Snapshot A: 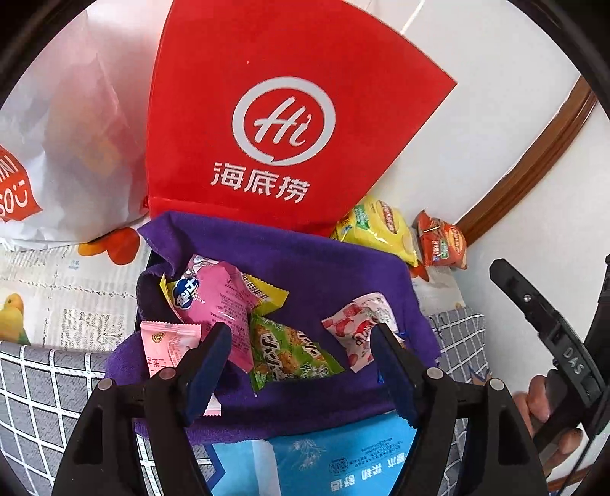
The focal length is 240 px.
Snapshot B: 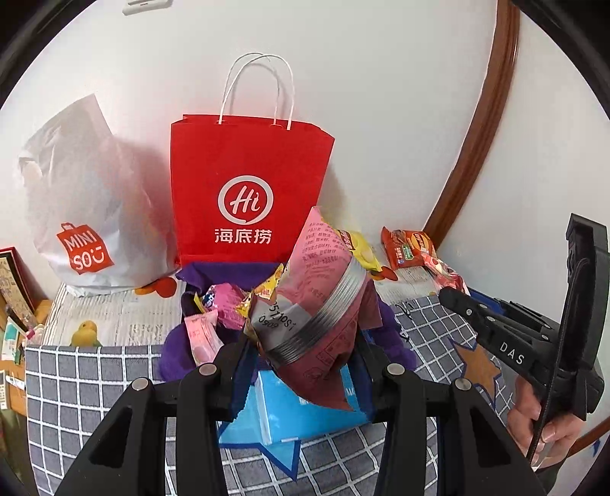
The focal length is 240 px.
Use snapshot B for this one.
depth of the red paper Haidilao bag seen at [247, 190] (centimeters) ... 32.4
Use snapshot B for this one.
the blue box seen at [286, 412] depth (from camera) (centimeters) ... 20.9
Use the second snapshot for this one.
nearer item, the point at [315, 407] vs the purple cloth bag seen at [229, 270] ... point at [315, 407]
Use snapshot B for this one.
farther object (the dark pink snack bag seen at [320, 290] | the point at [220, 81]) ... point at [220, 81]
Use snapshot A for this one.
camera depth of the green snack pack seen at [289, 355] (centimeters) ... 17.0
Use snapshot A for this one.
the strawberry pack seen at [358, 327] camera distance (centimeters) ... 23.7
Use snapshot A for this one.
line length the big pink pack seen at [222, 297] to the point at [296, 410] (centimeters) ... 12.1
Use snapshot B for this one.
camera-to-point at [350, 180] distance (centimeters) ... 48.6
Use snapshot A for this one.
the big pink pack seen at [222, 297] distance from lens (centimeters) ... 16.0
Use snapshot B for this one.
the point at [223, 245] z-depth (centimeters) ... 37.6
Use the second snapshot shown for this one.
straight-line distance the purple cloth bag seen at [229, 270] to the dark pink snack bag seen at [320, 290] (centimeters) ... 33.3
